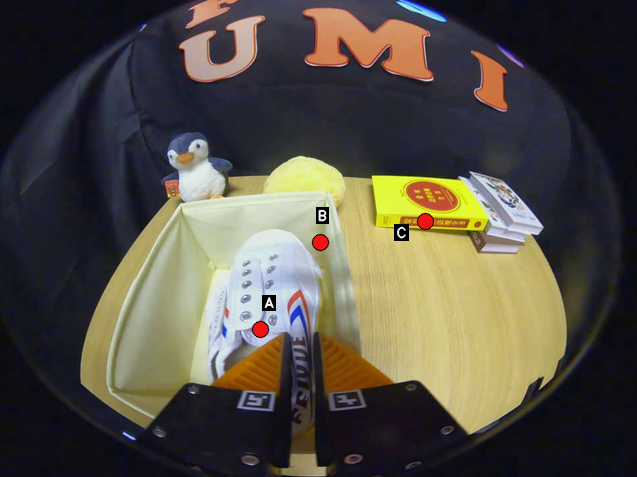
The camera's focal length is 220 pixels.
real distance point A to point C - 0.396 m
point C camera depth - 0.414 m
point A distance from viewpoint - 0.147 m
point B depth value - 0.286 m
